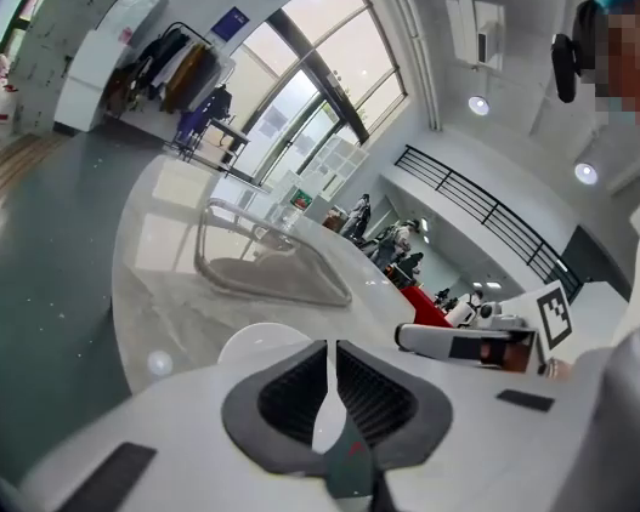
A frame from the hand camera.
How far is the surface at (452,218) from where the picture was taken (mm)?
Looks like 3736mm.
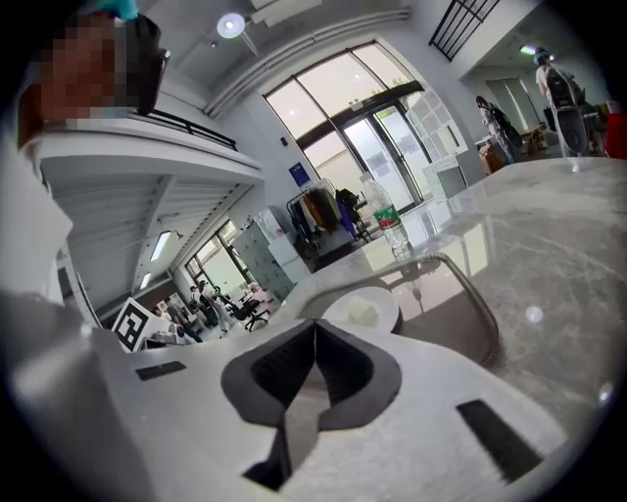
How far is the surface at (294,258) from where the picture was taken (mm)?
Looks like 2884mm.
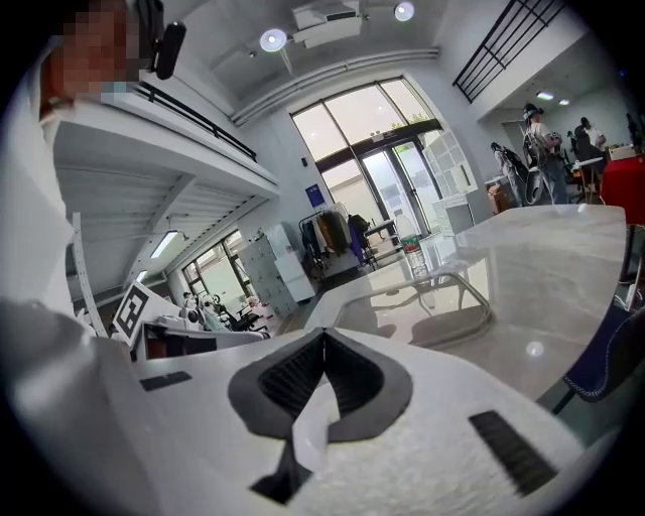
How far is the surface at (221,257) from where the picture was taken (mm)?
Looks like 3986mm.
